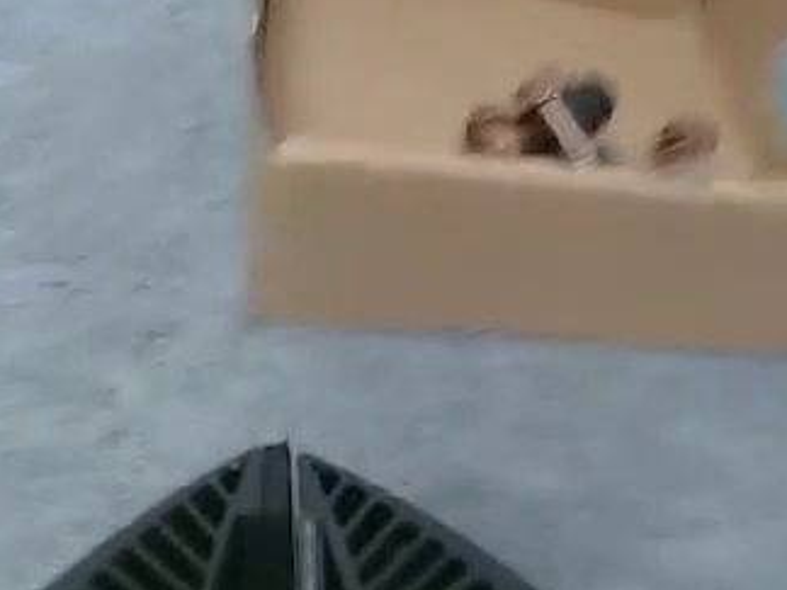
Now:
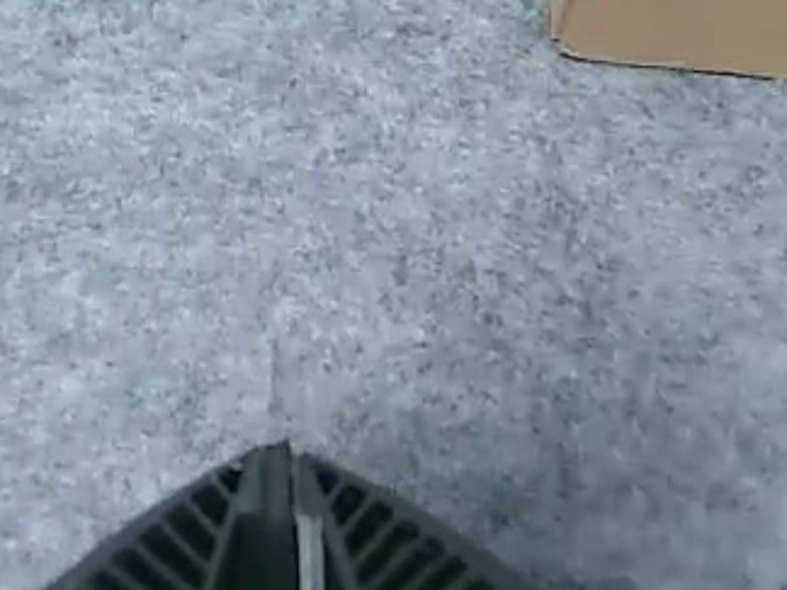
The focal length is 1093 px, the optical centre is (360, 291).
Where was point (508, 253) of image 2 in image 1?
hidden
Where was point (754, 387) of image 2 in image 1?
hidden
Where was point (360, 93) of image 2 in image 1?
[113, 385]
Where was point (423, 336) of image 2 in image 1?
hidden
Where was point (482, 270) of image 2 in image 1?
hidden
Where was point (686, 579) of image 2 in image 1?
out of view
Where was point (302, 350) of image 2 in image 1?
out of view
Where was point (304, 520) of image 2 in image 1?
on the gripper
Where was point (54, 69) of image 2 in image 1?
out of view
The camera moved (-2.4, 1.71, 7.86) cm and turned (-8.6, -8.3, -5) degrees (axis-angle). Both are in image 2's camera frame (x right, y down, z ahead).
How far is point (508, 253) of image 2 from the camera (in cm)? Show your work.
Match in image 1: hidden, so can't triangulate
Depth ≈ 21.1 cm
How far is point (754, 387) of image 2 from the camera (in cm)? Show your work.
Match in image 1: hidden, so can't triangulate
Depth ≈ 20.1 cm
